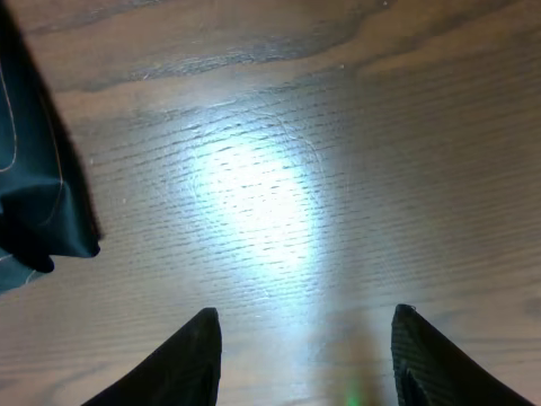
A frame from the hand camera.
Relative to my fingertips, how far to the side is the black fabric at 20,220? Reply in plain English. Estimate: 152mm to the left.
